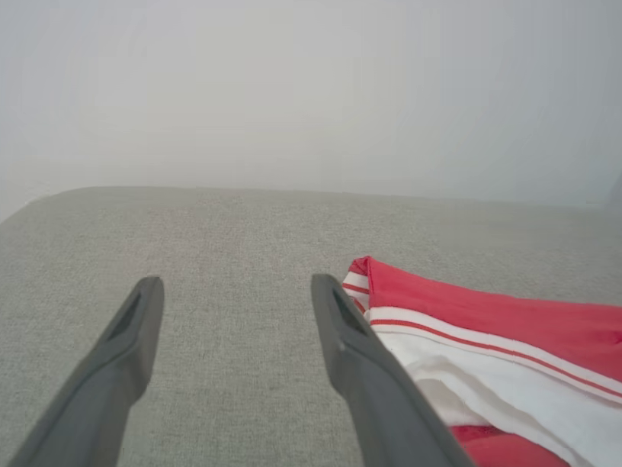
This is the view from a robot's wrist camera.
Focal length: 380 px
(1) What's the length of the vector from pixel [42, 321] to pixel [238, 149]?
Options: 957 mm | 465 mm
Solution: 465 mm
(2) Pixel [392, 263] is how far from the camera?
Options: 703 mm | 1001 mm | 347 mm | 494 mm
Solution: 347 mm
(3) Depth estimate for pixel [130, 321], please.
Options: 176 mm | 814 mm | 82 mm | 378 mm
Solution: 82 mm
(4) the camera and pixel [4, 290] less than 200 mm apart?
Options: No | Yes
Solution: No
(5) Depth to pixel [238, 149], please.
Options: 372 mm | 210 mm | 658 mm | 119 mm
Solution: 658 mm
(6) For this photo, is pixel [42, 321] or pixel [58, 220] closer to the camera?
Options: pixel [42, 321] | pixel [58, 220]
Solution: pixel [42, 321]
(7) What's the depth to pixel [92, 43]?
Options: 533 mm | 288 mm
Solution: 533 mm
